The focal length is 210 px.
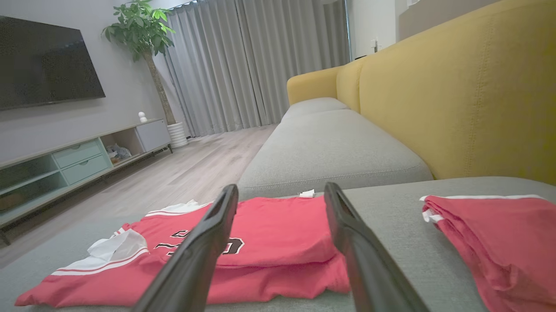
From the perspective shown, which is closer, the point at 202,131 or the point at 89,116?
the point at 89,116

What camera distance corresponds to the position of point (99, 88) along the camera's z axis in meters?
2.31

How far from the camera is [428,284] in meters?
0.20

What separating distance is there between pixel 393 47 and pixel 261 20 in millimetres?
2939

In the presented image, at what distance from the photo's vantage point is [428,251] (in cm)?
23.7

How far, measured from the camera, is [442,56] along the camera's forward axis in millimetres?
506

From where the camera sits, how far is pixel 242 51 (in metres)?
3.34

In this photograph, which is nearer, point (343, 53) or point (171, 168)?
point (171, 168)

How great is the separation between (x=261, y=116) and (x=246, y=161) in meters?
1.93

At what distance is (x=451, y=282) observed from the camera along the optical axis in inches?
7.87

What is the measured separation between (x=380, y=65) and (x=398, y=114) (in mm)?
339

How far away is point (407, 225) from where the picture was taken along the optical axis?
286 millimetres

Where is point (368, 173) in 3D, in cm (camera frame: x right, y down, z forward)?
(23.7, 0.0, 56.0)

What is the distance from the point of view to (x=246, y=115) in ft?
12.16

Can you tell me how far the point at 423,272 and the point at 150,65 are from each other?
12.164 feet

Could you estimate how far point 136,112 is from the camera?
284.8 centimetres

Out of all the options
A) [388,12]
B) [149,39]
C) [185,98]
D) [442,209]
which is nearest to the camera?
[442,209]

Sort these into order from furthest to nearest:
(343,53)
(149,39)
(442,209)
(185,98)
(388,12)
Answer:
1. (185,98)
2. (343,53)
3. (149,39)
4. (388,12)
5. (442,209)

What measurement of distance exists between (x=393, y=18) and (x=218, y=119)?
3.00m

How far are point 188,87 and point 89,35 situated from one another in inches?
58.12

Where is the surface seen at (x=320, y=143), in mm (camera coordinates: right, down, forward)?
(152, -108, 765)

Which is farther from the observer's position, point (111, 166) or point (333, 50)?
point (333, 50)

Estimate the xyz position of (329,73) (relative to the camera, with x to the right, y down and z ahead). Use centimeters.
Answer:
(60.0, -116.8, 249.5)
